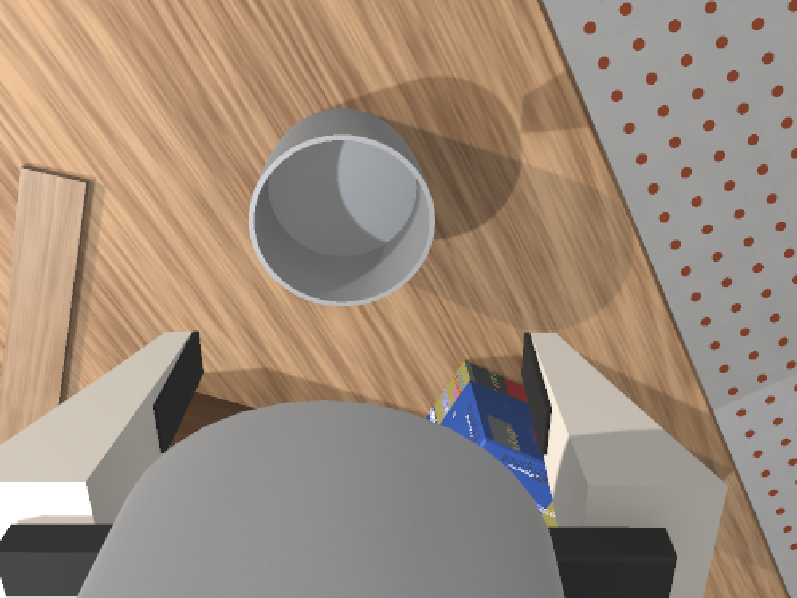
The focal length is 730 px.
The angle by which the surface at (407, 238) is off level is 86°.
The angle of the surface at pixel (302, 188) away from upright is 90°.
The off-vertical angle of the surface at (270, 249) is 2°.
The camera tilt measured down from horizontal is 61°.
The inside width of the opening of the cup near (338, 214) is 2 in.
